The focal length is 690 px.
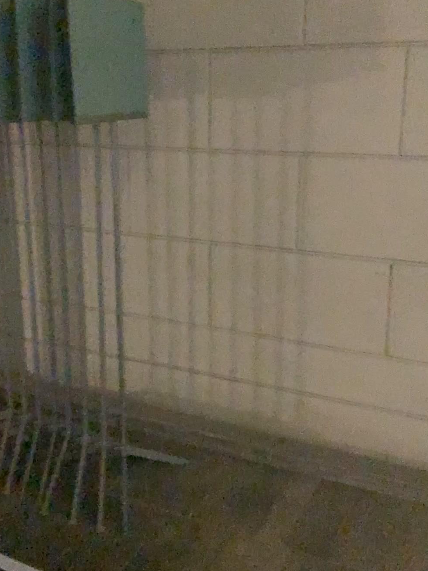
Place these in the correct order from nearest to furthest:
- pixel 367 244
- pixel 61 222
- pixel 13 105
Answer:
1. pixel 13 105
2. pixel 367 244
3. pixel 61 222

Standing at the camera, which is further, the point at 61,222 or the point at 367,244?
the point at 61,222

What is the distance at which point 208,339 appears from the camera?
315 centimetres

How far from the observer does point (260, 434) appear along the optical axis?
3085 mm

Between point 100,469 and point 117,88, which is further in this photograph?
point 100,469

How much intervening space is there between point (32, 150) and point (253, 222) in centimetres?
114

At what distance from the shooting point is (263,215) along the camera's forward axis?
2888 millimetres

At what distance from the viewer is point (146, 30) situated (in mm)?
2867

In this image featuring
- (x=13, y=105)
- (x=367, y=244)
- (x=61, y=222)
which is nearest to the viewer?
(x=13, y=105)

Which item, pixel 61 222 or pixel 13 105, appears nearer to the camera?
pixel 13 105

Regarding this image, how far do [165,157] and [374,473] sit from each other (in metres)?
1.56

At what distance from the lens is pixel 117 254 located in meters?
3.20

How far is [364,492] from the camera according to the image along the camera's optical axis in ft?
8.84

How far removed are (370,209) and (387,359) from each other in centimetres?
61

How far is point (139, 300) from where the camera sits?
128 inches

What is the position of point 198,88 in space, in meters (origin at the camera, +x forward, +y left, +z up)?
(2.86, 0.06, 0.82)

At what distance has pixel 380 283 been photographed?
2750 millimetres

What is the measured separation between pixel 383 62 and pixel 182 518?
5.94ft

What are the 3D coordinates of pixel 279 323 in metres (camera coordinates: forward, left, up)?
(2.98, -0.28, -0.16)

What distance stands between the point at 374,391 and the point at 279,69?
135 centimetres

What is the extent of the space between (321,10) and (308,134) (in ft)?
1.51

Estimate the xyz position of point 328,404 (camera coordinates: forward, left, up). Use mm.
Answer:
(2974, -483, -501)

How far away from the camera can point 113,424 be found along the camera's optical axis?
10.4ft
